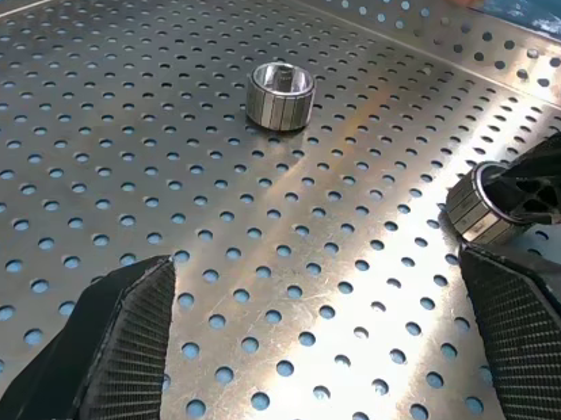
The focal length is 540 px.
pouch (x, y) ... can't see any pouch
